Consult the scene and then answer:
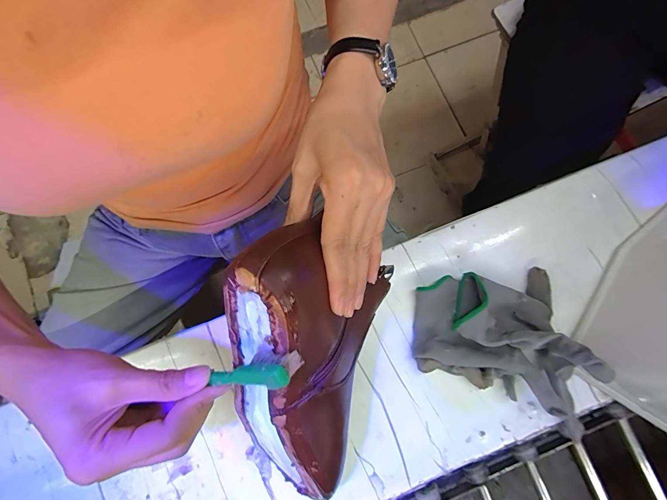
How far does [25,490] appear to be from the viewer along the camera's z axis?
13.47 inches

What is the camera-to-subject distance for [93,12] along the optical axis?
0.14m

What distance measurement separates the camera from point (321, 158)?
0.703ft

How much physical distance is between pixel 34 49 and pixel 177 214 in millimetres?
192

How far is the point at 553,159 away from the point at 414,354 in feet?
1.66

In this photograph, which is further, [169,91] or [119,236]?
[119,236]

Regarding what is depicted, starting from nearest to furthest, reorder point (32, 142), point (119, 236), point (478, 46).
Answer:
point (32, 142) → point (119, 236) → point (478, 46)

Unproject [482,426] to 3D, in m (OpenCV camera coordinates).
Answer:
(0.152, 0.181, 0.346)

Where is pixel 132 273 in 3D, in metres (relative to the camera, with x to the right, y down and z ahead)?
(-0.275, 0.032, 0.464)

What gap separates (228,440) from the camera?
347mm

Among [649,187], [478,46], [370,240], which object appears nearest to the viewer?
[370,240]

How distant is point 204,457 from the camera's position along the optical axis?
345 millimetres

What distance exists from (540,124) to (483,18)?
103.9 centimetres

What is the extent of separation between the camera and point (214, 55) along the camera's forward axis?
6.62 inches

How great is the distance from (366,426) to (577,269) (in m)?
0.28

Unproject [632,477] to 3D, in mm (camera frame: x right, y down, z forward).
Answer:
(348, 264, 394)

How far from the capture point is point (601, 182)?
402 millimetres

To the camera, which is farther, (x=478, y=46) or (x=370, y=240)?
(x=478, y=46)

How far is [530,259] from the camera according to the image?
1.243 feet

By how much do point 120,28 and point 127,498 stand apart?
409 mm

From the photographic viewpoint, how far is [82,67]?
0.512 feet

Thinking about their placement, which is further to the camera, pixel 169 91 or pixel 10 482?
pixel 10 482

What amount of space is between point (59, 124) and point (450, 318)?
34.6cm
